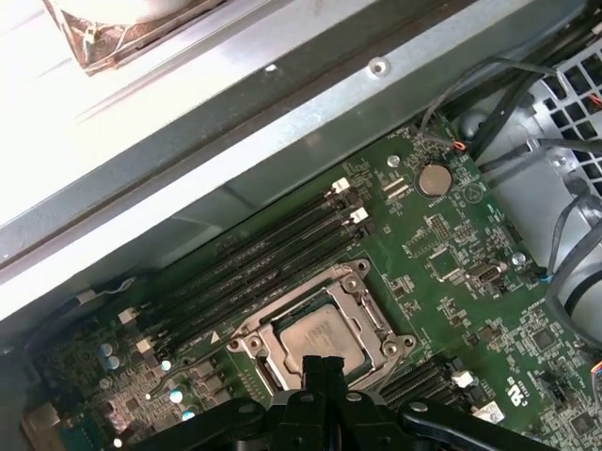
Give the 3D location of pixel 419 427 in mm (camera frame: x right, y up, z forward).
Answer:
(33, -55, 103)

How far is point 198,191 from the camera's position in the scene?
0.087m

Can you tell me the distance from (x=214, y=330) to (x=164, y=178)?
0.166 m

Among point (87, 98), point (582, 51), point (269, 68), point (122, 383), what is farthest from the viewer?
point (87, 98)

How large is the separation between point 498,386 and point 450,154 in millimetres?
150

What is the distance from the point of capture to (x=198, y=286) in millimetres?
234

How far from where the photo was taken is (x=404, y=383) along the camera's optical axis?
23.0cm

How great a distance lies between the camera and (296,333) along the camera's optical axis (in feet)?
0.739

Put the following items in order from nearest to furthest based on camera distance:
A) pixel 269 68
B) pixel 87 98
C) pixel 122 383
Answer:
pixel 269 68
pixel 122 383
pixel 87 98

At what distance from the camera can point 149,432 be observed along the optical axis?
230 mm

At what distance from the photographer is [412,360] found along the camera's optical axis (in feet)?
0.767

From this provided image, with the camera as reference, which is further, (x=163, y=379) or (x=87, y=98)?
(x=87, y=98)

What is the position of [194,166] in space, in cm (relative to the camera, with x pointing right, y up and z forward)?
(-2.4, 1.5, 8.7)

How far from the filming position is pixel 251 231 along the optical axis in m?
0.235

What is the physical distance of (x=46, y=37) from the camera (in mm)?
262

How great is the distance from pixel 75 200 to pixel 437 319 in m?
0.213

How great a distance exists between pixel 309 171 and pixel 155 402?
0.172 metres

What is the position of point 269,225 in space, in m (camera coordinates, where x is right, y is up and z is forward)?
(-0.018, 0.002, 0.234)

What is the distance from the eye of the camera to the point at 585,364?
0.234m

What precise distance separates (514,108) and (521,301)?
0.131m

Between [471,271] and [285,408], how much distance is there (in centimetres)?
17.1

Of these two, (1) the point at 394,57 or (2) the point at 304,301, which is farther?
(2) the point at 304,301
